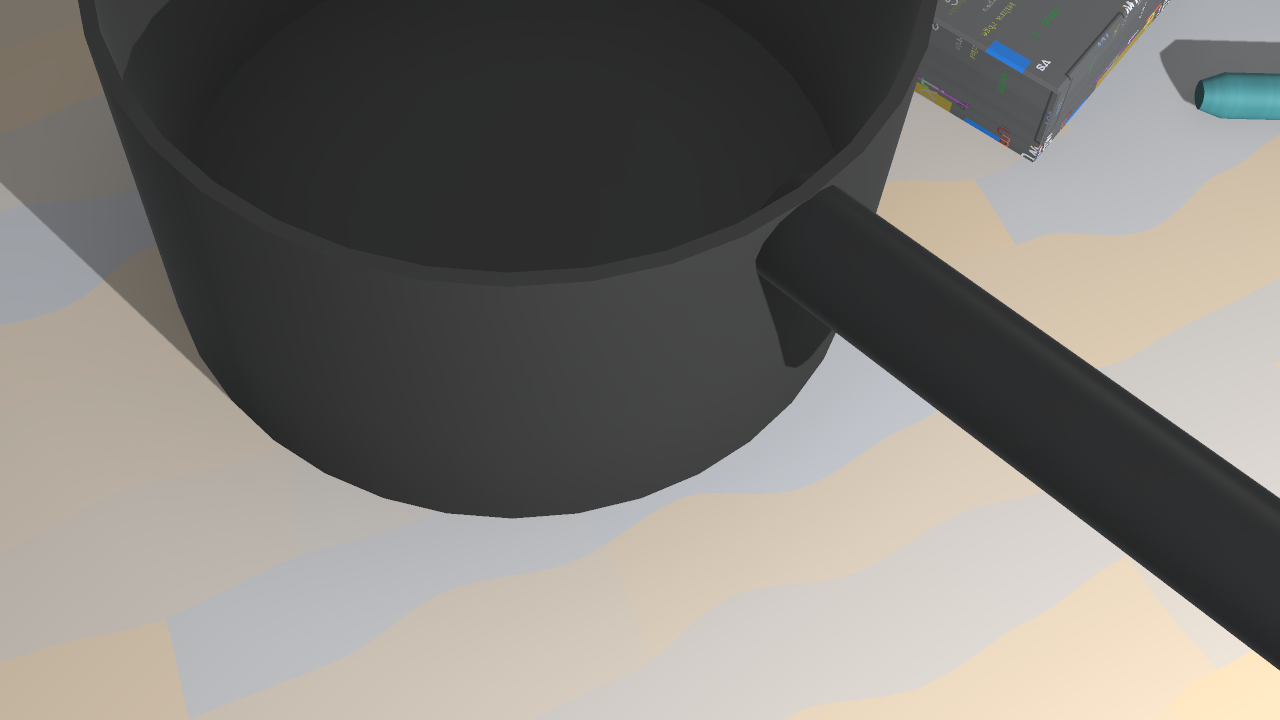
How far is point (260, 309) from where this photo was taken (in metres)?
0.365

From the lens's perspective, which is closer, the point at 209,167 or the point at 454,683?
the point at 454,683

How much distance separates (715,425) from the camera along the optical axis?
40.4 cm

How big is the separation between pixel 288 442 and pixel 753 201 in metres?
0.125

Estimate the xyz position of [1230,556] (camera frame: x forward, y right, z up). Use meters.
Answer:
(0.292, 0.091, -0.030)

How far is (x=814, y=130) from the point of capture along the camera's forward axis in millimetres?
468

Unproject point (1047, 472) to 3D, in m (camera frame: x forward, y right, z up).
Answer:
(0.313, 0.067, -0.019)

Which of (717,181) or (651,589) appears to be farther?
(717,181)

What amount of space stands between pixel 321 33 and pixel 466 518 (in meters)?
0.140

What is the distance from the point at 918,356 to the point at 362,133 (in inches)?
7.30

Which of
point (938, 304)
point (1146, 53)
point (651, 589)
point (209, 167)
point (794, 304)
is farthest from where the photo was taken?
point (1146, 53)

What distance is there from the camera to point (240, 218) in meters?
0.337

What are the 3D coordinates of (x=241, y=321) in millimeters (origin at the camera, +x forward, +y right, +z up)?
(376, -79, 8)

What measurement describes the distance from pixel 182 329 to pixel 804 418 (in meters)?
0.144

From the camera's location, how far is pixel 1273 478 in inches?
16.84

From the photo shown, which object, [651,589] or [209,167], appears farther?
[209,167]

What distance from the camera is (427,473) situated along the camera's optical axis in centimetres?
39.8

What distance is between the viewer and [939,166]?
469 mm

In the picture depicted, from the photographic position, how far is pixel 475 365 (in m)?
0.356

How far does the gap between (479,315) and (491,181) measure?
0.396 feet

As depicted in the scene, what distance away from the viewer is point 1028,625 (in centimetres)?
40.6

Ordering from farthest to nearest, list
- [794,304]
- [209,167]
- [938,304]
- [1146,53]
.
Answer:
1. [1146,53]
2. [209,167]
3. [794,304]
4. [938,304]

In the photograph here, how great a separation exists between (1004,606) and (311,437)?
0.153m
